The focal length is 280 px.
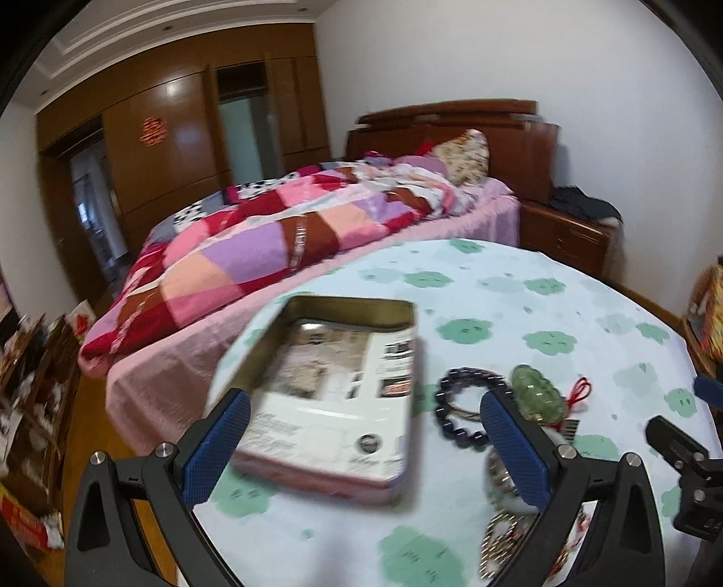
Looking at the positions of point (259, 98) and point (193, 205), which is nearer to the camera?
point (193, 205)

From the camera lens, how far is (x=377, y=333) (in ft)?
1.053

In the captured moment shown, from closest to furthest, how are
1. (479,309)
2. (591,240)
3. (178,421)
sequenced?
(479,309) → (178,421) → (591,240)

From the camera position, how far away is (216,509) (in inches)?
6.05

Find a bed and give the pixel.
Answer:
(407, 235)

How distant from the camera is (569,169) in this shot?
3.757 ft

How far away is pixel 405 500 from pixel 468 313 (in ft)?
0.784

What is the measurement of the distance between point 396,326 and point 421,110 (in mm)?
2090

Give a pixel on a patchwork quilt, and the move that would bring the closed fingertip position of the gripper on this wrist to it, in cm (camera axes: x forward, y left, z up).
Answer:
[253,258], offset (61.6, 31.8, 18.8)

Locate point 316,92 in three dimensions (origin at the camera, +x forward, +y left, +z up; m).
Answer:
(2.609, 0.597, 2.708)

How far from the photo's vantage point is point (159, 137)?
6.111 feet

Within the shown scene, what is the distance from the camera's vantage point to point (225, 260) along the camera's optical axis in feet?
2.351

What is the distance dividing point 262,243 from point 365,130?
216.1cm

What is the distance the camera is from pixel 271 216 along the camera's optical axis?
965 mm

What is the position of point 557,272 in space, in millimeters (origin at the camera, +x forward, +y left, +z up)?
(374, -317, 64)

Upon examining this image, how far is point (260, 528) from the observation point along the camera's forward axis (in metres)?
0.144

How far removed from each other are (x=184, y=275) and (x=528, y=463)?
85.0cm

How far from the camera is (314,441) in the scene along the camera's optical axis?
0.691 feet

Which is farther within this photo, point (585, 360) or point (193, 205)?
point (193, 205)
